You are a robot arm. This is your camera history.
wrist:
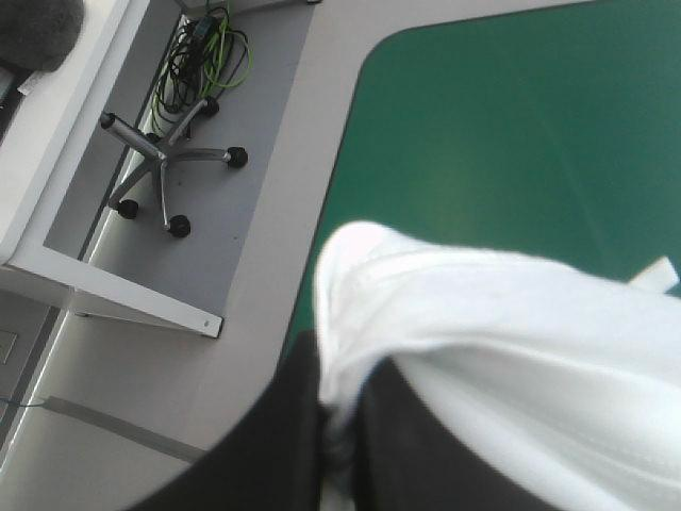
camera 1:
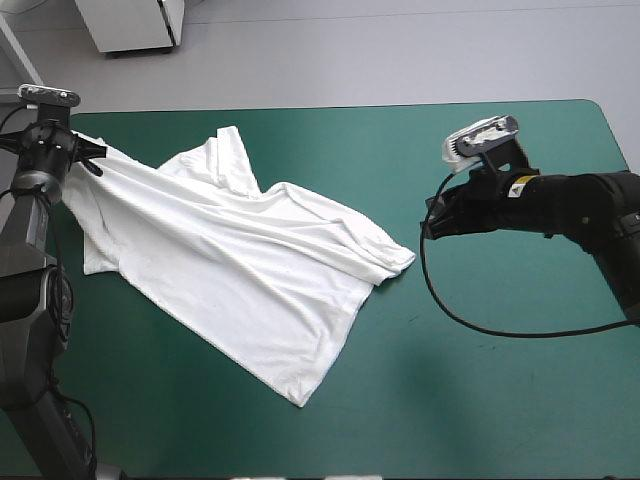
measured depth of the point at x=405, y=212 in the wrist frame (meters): 0.298
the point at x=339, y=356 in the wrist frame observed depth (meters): 0.104
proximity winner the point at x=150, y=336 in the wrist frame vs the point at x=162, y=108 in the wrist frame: point at x=150, y=336 in the wrist frame
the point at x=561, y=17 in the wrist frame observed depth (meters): 0.311
